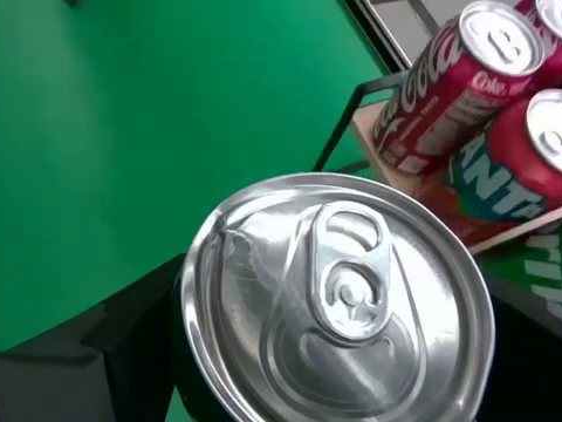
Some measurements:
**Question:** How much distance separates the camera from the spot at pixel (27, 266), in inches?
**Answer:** 15.0 inches

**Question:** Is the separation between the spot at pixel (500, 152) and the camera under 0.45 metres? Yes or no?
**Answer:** Yes

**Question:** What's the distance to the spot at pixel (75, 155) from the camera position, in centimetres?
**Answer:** 43.3 centimetres

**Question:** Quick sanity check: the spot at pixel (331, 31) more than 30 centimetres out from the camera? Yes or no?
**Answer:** Yes

